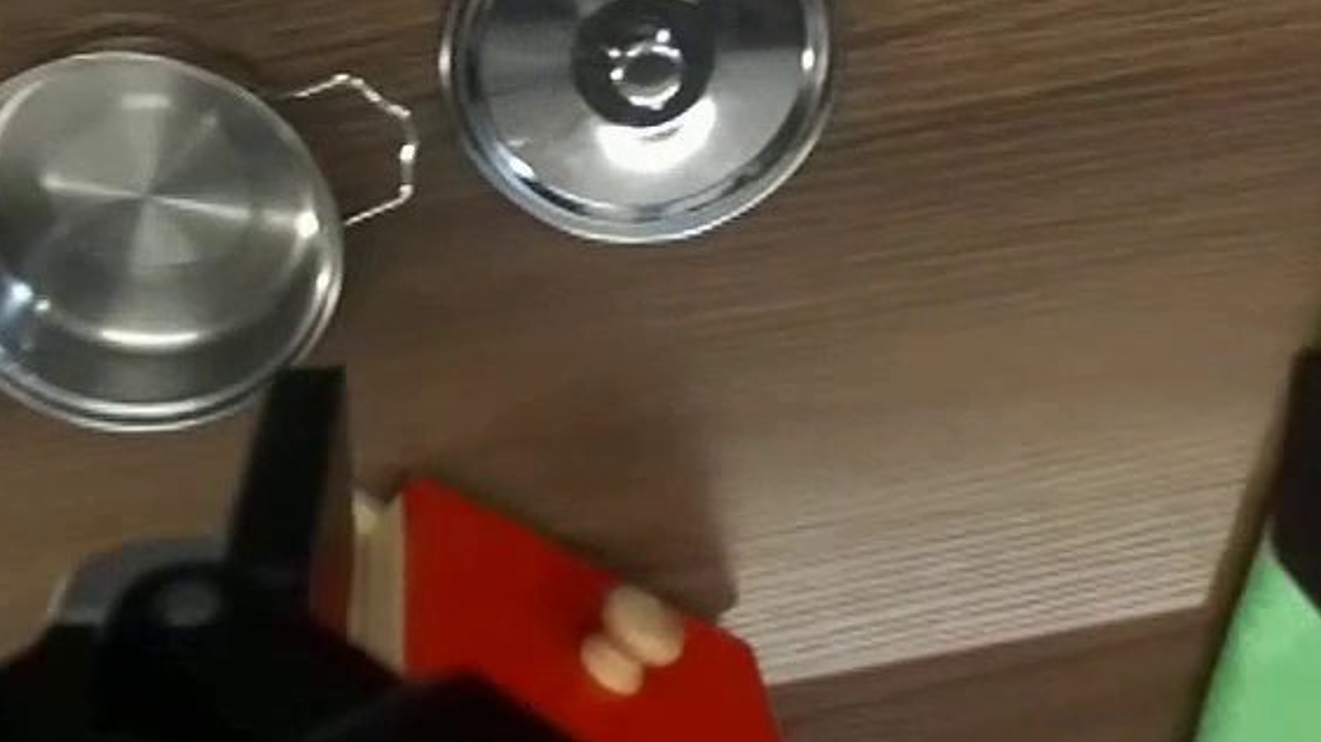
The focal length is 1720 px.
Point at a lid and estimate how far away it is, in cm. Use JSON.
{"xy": [642, 15], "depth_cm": 41.6}
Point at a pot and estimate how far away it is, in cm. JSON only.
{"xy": [122, 265], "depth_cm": 43.9}
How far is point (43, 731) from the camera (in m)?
0.106
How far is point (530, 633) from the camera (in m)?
0.457
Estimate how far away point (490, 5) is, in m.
0.414
